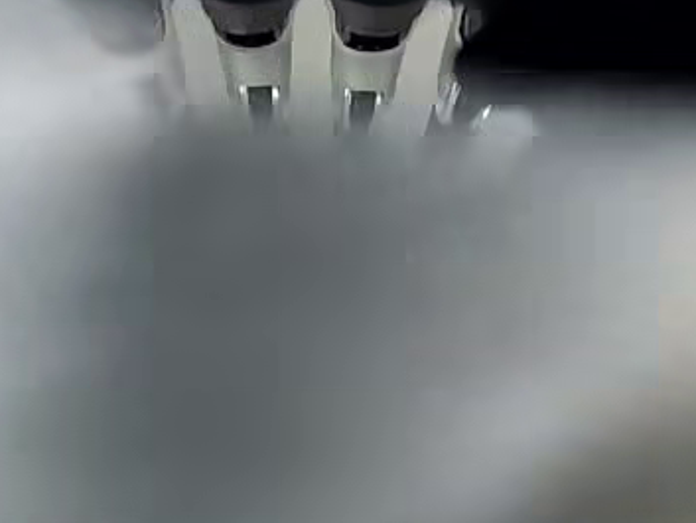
The surface at 355,243 has a depth from the camera of 17 centimeters.
In camera coordinates, the surface at 385,409 has a depth of 17 centimeters.
The straight-line distance between the surface at 533,387 and the surface at 282,411 is 7 centimeters.
Seen from the camera, the surface at 533,387 lies at a depth of 17 centimeters.
The estimated depth of the surface at 292,350 from the camera is 17 centimeters.
The camera sees the surface at 257,366 at a depth of 16 centimeters.
